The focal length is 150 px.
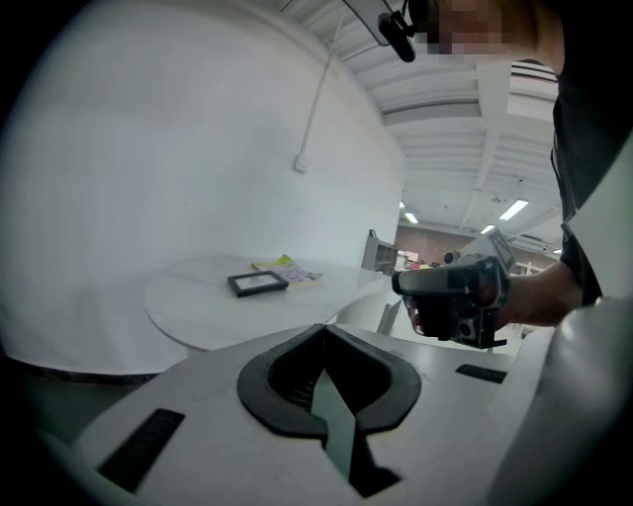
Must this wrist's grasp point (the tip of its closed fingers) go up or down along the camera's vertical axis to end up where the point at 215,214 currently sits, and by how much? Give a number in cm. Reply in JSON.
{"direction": "up", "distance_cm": 22.6}

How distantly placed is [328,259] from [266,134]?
0.944 meters

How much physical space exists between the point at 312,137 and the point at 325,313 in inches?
39.87

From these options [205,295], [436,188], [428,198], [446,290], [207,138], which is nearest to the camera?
[446,290]

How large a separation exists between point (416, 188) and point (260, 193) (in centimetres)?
372.2

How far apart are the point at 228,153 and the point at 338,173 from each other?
77.9 centimetres

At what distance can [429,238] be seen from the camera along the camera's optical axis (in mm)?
5146

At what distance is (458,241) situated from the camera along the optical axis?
4411mm

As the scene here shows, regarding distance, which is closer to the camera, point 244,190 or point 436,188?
point 244,190

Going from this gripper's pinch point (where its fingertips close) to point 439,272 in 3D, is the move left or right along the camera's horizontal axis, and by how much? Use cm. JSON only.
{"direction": "right", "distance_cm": 11.4}

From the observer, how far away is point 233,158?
1.867 feet

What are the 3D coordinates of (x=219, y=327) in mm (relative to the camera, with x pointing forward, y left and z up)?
(223, 179, -134)

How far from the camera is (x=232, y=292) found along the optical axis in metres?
0.364

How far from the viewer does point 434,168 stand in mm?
2085

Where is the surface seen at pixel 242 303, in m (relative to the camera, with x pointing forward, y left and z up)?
(0.323, 0.181, -0.121)

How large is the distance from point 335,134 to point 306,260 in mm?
965

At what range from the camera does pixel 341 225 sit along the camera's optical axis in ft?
4.015

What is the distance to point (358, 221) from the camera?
139.6cm

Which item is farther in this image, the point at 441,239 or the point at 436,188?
the point at 441,239

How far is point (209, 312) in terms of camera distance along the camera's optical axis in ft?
0.830

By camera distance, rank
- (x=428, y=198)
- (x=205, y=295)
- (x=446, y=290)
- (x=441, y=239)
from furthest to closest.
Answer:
(x=441, y=239), (x=428, y=198), (x=205, y=295), (x=446, y=290)

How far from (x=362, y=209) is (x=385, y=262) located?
0.827m

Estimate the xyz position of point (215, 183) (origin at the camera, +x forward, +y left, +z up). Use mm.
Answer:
(547, 457, 309)

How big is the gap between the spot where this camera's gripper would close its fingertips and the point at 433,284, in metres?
0.111

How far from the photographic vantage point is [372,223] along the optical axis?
160.6cm

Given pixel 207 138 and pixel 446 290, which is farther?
pixel 207 138

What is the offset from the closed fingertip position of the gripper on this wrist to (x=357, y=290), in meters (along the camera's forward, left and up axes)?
(0.476, -0.148, -0.096)
